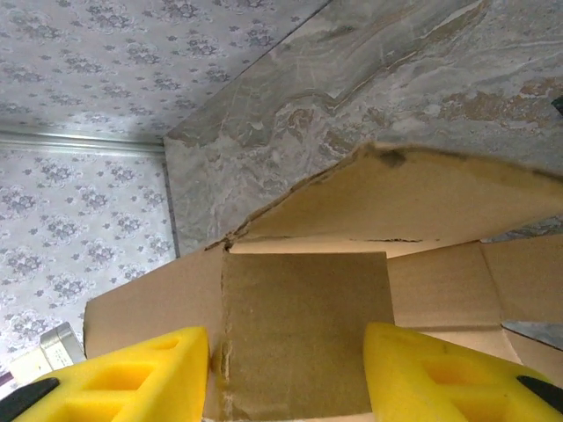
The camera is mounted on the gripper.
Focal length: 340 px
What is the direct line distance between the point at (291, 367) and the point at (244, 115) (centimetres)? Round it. 55 centimetres
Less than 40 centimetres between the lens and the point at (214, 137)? no
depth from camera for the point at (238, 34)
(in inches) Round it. 19 inches
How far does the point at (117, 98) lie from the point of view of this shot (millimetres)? 602 millimetres
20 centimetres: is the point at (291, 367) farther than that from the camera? no
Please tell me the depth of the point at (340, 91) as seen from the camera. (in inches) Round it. 18 inches
